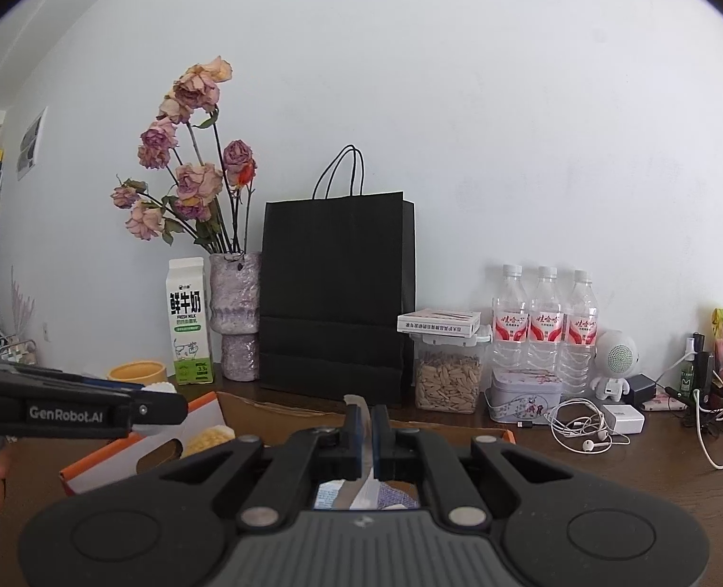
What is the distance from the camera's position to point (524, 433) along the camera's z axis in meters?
0.42

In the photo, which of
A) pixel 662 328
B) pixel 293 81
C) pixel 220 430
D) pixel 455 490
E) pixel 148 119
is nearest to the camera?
pixel 455 490

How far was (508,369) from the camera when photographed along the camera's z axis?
0.51 meters

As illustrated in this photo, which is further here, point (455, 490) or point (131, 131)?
point (131, 131)

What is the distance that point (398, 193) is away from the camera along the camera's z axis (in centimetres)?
50.2

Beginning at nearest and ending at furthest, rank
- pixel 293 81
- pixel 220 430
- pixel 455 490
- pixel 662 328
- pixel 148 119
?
pixel 455 490 < pixel 220 430 < pixel 662 328 < pixel 293 81 < pixel 148 119

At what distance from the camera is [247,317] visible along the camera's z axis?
2.005ft

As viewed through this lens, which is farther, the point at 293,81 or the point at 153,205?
the point at 293,81

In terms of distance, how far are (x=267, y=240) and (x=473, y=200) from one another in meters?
0.36

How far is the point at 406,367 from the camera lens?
1.775 ft

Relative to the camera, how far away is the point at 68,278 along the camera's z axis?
100.9 centimetres

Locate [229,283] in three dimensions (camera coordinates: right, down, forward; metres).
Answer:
(-0.236, -0.021, 0.602)

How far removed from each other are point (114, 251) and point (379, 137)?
840mm

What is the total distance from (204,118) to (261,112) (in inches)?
6.07

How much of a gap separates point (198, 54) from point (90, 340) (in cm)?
99.7

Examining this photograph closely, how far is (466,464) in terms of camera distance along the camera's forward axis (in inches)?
3.05

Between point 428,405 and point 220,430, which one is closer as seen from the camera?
point 220,430

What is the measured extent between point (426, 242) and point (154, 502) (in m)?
0.60

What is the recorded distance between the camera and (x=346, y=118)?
2.090ft

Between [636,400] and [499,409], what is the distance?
277 millimetres

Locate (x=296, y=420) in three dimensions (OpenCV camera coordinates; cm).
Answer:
(-7.0, 13.3, 35.3)

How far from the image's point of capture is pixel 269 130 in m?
0.69

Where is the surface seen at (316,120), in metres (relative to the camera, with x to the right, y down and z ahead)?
(-0.091, -0.355, 0.656)
